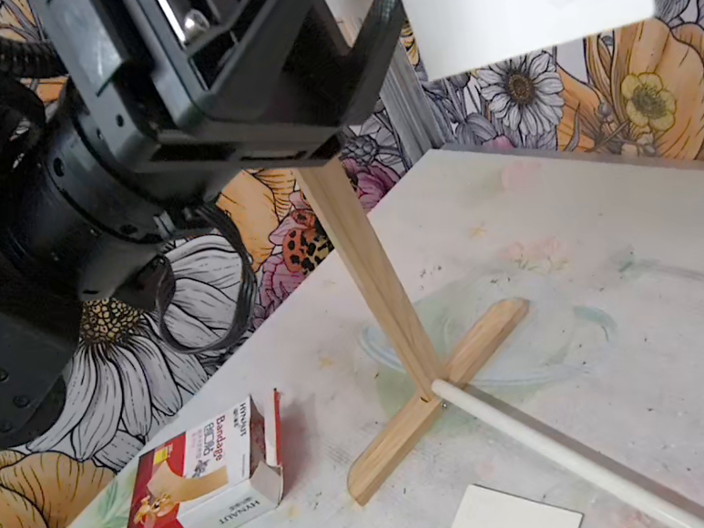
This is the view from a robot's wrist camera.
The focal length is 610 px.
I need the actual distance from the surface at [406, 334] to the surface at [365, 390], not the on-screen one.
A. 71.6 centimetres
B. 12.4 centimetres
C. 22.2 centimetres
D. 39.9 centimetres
B

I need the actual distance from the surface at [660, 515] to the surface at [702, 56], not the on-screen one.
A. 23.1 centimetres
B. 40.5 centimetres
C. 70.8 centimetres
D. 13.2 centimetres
B

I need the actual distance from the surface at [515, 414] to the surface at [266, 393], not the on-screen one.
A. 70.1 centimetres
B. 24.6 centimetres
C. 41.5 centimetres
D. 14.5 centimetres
B

